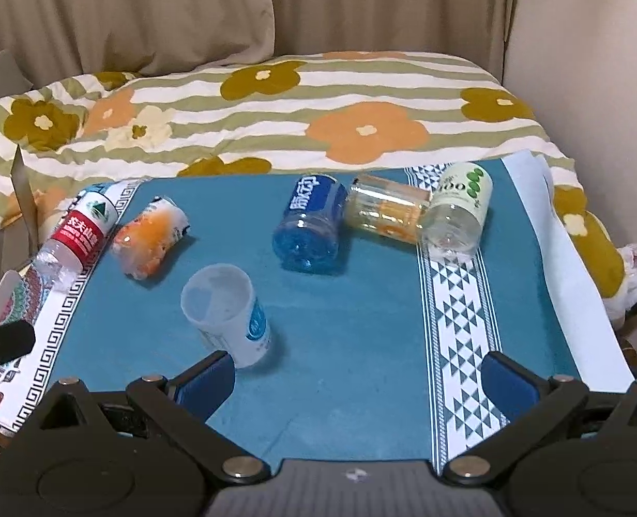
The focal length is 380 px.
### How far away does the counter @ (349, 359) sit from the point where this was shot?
~32.2 cm.

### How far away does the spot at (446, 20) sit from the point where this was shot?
~118.4 cm.

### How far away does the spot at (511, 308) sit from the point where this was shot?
~33.3 cm.

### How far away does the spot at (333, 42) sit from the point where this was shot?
~129.9 cm.

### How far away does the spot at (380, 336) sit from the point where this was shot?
~33.4 cm.

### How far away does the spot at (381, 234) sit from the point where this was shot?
~39.3 cm.

